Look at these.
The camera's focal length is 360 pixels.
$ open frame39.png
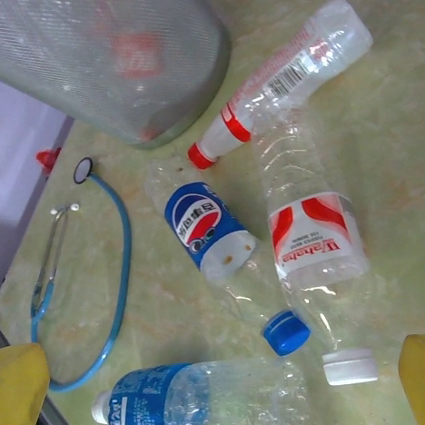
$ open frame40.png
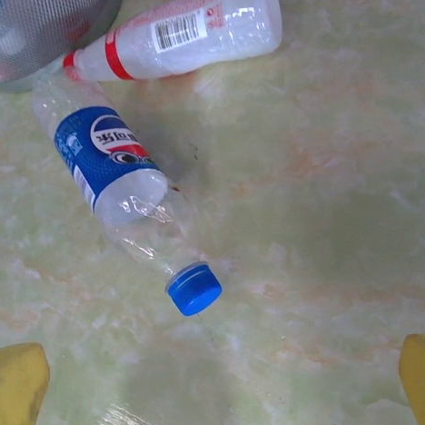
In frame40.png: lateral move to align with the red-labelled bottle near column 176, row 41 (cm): left 3.3
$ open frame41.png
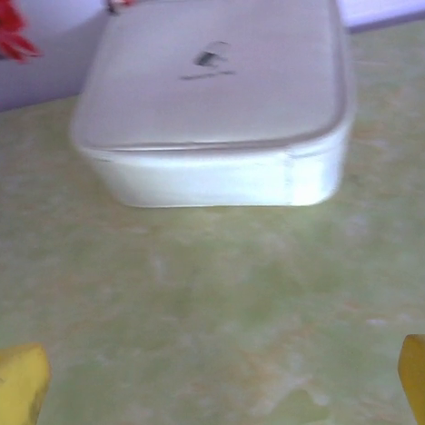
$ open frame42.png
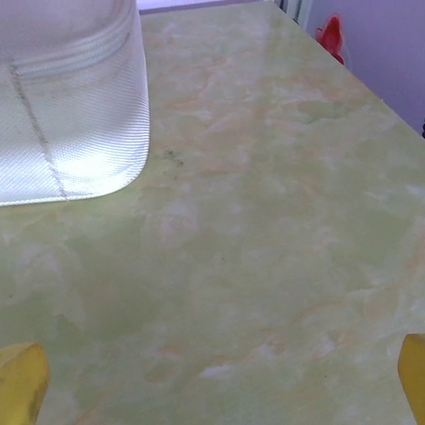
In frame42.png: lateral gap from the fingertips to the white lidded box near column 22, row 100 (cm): left 8.7
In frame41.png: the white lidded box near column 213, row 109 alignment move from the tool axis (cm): left 0.4, up 2.9
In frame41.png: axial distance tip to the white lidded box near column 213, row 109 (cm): 25.3
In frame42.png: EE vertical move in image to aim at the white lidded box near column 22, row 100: up
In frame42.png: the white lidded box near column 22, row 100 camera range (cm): 15.6
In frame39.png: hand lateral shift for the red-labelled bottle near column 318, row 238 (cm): right 6.6
